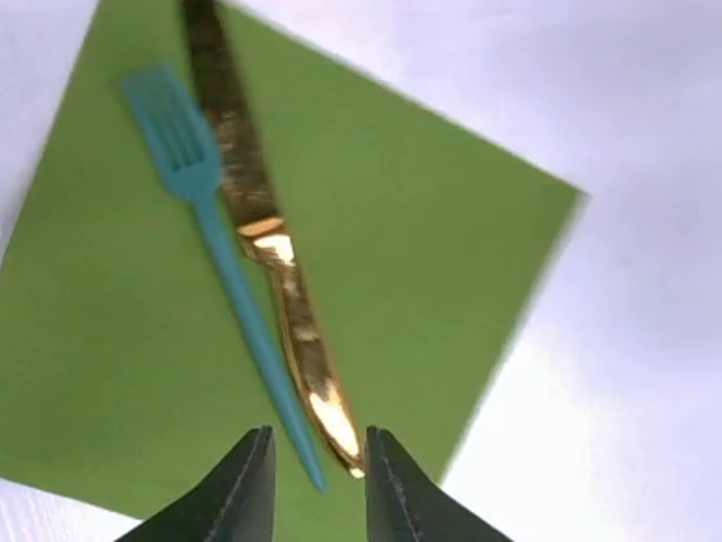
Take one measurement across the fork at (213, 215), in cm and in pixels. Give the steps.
Real span ≈ 15.2 cm
Edges: (146, 67), (310, 428)
Span in pixels = sqrt((310 - 146)^2 + (428 - 67)^2) = 397 px
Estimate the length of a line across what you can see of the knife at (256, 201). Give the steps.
Real span ≈ 1.8 cm
Edges: (229, 210), (273, 196)
Span in pixels = sqrt((273 - 229)^2 + (210 - 196)^2) = 46 px
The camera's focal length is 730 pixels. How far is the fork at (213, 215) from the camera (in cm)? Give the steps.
Distance = focal length * real span / span in pixels = 730 * 15.2 / 397 = 27.9 cm
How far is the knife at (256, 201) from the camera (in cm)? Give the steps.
Distance = focal length * real span / span in pixels = 730 * 1.8 / 46 = 28.6 cm
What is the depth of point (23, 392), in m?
0.276
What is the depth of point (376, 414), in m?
0.311
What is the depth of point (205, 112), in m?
0.264
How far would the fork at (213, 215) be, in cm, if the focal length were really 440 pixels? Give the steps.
Distance = focal length * real span / span in pixels = 440 * 15.2 / 397 = 16.8 cm
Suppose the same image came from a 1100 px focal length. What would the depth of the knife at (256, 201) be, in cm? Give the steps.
Distance = focal length * real span / span in pixels = 1100 * 1.8 / 46 = 43.0 cm
